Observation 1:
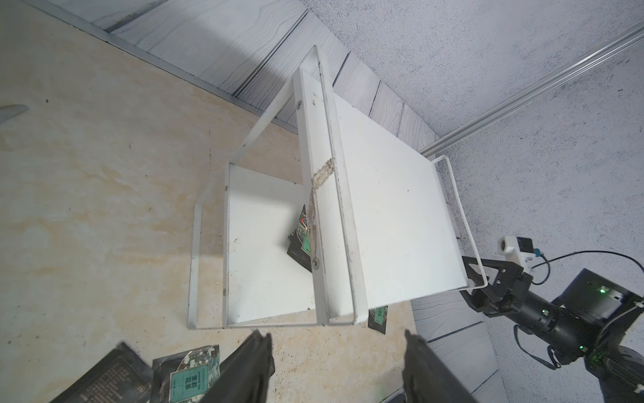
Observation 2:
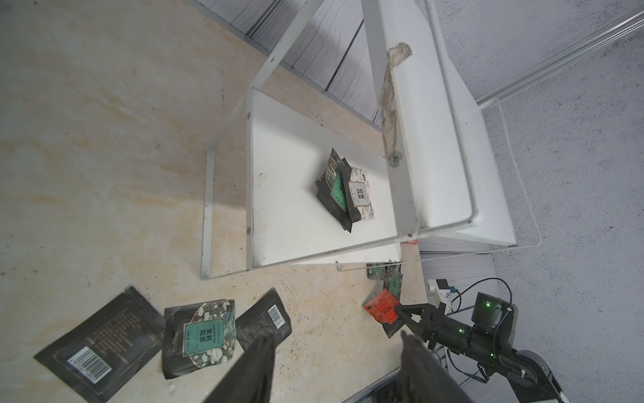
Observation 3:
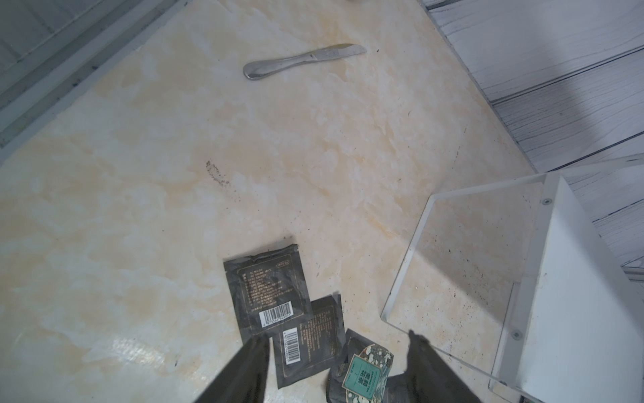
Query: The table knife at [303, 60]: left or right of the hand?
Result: Left.
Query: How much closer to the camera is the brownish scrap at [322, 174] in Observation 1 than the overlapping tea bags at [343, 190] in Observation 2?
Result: 14.2 cm.
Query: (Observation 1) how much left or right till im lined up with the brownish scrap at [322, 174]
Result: 0.6 cm left.
